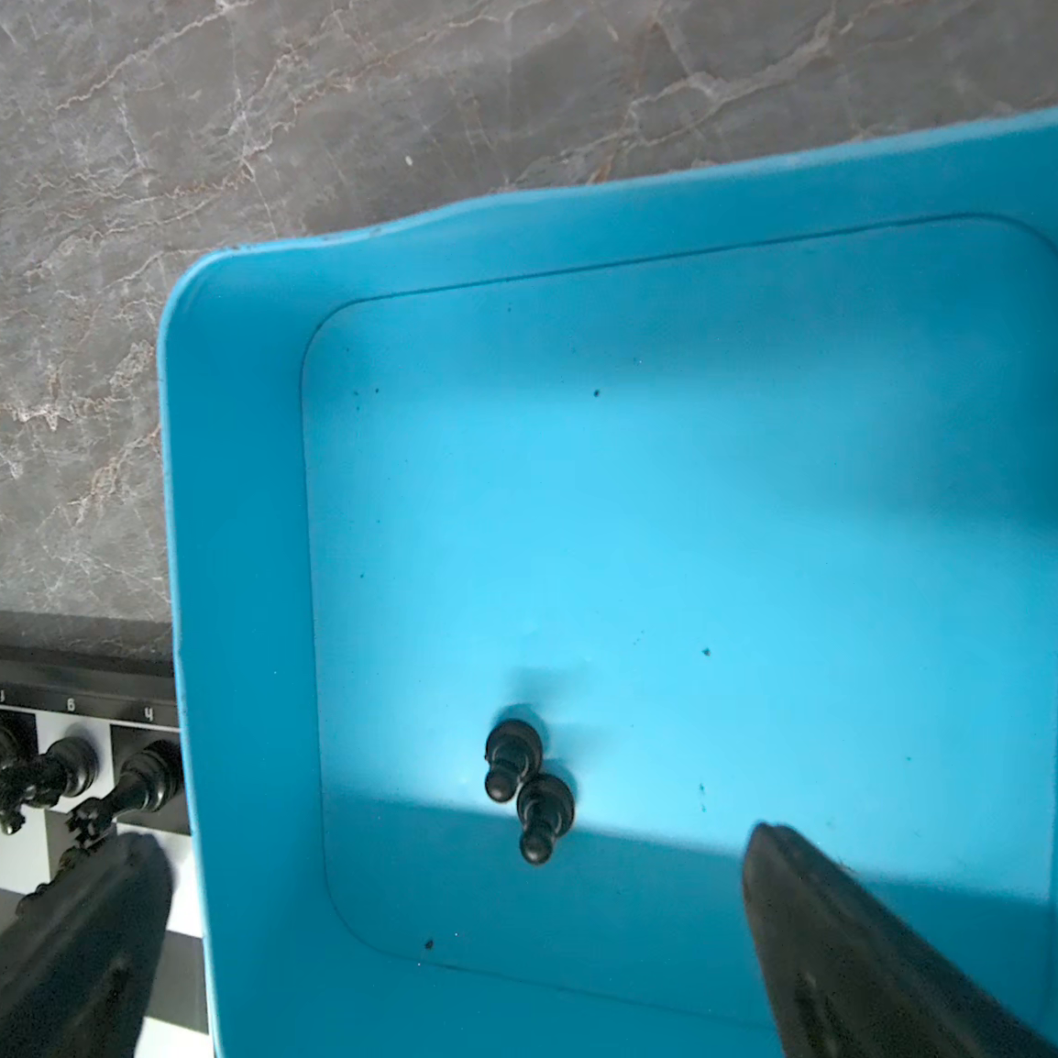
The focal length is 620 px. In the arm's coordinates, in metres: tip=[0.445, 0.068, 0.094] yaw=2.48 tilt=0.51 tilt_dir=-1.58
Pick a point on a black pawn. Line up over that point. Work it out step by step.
Black pawn: pixel (512, 746)
Spot straight below the gripper: (539, 686)
Error right in the image ≈ -0.005 m
Error up in the image ≈ -0.014 m
Image right, in the arm's axes = (cos(yaw), sin(yaw)) = (cos(2.48), sin(2.48)) = (-0.789, 0.614)
Image up, in the arm's axes = (-sin(yaw), cos(yaw)) = (-0.614, -0.789)
Move = error right × image right + error up × image up = -0.005 × (-0.789, 0.614) + (-0.014) × (-0.614, -0.789) = (0.013, 0.008) m
New position = tip + move = (0.445, 0.068) + (0.013, 0.008) = (0.458, 0.076) m
Distance to move = √(0.013² + 0.008²) = 0.015 m
Already lined up (within 0.02 m)? 0.015 < 0.02, so yes
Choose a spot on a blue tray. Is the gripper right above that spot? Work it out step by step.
Blue tray: pixel (830, 471)
Spot straight below the gripper: (539, 686)
Error right in the image ≈ 0.068 m
Error up in the image ≈ 0.054 m
Image right, in the arm's axes = (cos(yaw), sin(yaw)) = (cos(2.48), sin(2.48)) = (-0.789, 0.614)
Image up, in the arm's axes = (-sin(yaw), cos(yaw)) = (-0.614, -0.789)
Move = error right × image right + error up × image up = 0.068 × (-0.789, 0.614) + 0.054 × (-0.614, -0.789) = (-0.087, -0.001) m
New position = tip + move = (0.445, 0.068) + (-0.087, -0.001) = (0.358, 0.067) m
Distance to move = √((-0.087)² + (-0.001)²) = 0.087 m
Lined up (within 0.02 m)? 0.087 ≥ 0.02, so no
